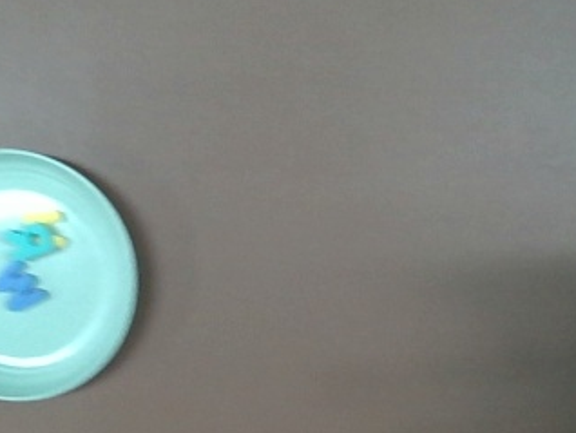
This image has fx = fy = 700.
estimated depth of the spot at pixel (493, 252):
23 inches
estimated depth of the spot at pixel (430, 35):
22 inches
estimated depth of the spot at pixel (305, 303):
22 inches
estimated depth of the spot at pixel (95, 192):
21 inches
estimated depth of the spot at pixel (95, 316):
22 inches
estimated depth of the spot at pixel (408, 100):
22 inches
